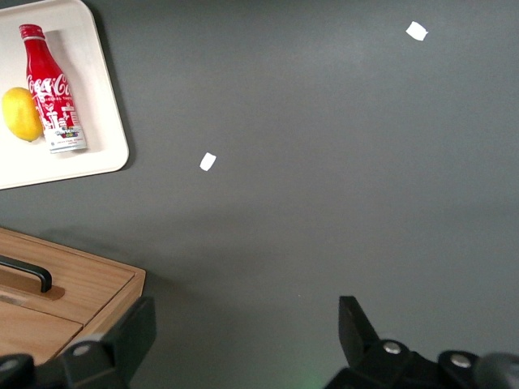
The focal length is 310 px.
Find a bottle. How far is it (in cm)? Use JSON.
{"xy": [49, 88], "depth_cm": 46.0}
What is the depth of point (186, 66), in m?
0.484
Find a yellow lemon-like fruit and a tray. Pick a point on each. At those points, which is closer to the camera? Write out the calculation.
Yellow lemon-like fruit: pixel (19, 109), depth ≈ 47.0 cm
Tray: pixel (27, 164), depth ≈ 53.5 cm
Depths: 47.0 < 53.5
Closer: yellow lemon-like fruit
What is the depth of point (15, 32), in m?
0.488
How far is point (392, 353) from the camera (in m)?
0.091
